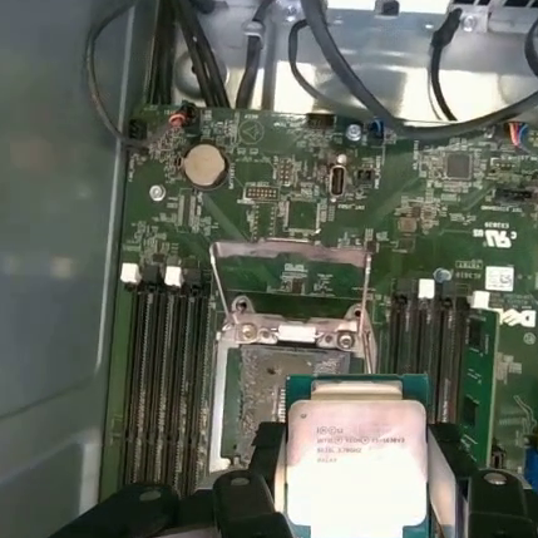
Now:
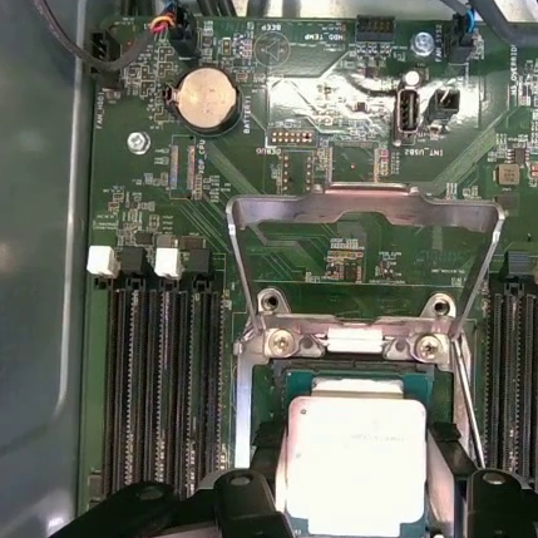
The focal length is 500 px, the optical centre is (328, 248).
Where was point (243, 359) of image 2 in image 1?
[222, 343]
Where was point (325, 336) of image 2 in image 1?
[277, 330]
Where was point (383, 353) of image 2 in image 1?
[316, 342]
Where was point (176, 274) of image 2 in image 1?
[178, 283]
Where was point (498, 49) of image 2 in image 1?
[405, 137]
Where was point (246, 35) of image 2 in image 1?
[234, 121]
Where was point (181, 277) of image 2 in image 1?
[182, 286]
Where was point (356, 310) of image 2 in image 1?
[300, 313]
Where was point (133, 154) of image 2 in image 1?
[153, 200]
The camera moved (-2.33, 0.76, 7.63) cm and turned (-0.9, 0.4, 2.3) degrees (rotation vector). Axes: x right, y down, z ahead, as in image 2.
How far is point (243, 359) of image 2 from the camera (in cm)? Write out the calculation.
In image 1: (222, 343)
Lens distortion: small
Without the rotation = (222, 343) rotated by (0.9, -0.4, -2.3) degrees = (222, 339)
Shift in x = 222 - 243 = -21 px
Pixels from centre = 222 - 328 = -106 px
Depth = (focal length × move right - pixels from centre × move ahead) / shift = (500 × (-2.33) - (-106) × 7.63) / (-21) = (-1165 - (-808.78)) / (-21) = -356.22 / (-21) = 17.0 cm
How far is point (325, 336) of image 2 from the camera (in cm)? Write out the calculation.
In image 1: (277, 330)
Lens distortion: small
Without the rotation = (277, 330) rotated by (0.9, -0.4, -2.3) degrees = (277, 324)
Shift in x = 277 - 325 = -48 px
Pixels from centre = 277 - 328 = -51 px
Depth = (focal length × move right - pixels from centre × move ahead) / shift = (500 × (-2.33) - (-51) × 7.63) / (-48) = (-1165 - (-389.13)) / (-48) = -775.87 / (-48) = 16.2 cm
